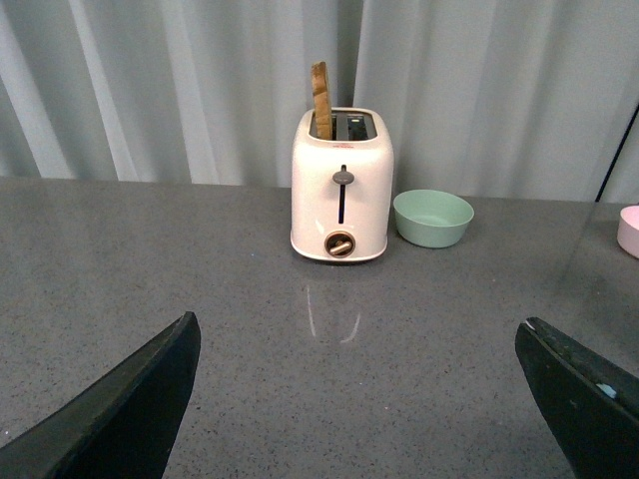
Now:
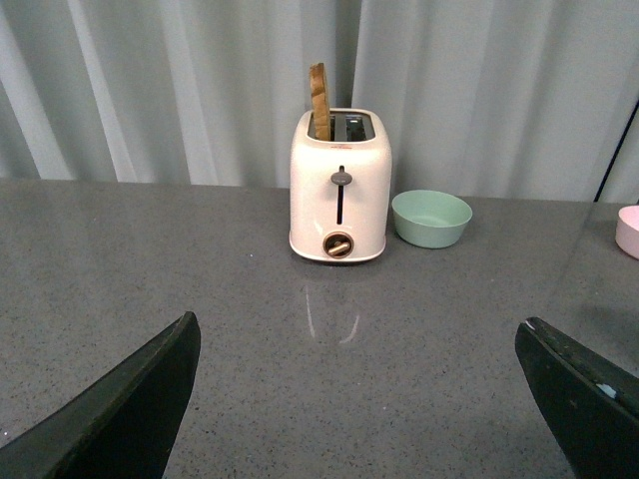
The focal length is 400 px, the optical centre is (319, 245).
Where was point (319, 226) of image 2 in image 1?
[321, 225]
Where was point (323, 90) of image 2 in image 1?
[325, 89]
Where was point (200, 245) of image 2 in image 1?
[201, 245]
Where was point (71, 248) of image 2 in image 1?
[72, 247]
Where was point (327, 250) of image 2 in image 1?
[329, 250]
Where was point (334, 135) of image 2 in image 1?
[336, 134]
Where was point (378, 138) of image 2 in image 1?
[380, 137]
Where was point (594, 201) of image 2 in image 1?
[595, 201]
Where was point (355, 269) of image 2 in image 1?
[357, 269]
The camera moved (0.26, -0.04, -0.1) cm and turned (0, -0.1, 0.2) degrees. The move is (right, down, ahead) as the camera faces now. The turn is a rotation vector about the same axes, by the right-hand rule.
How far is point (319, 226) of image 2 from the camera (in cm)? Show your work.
Same point in image 1: (321, 225)
Lens distortion: small
Without the rotation = (321, 225) rotated by (0, 0.1, -0.2) degrees = (322, 225)
Shift in x = 322 - 319 = 3 px, too small to triangulate
Depth: about 50.3 cm
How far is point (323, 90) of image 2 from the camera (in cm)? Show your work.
Same point in image 1: (325, 89)
Lens distortion: small
Without the rotation = (325, 89) rotated by (0, 0.1, -0.2) degrees = (325, 89)
Shift in x = 325 - 323 = 2 px, too small to triangulate
Depth: about 50.1 cm
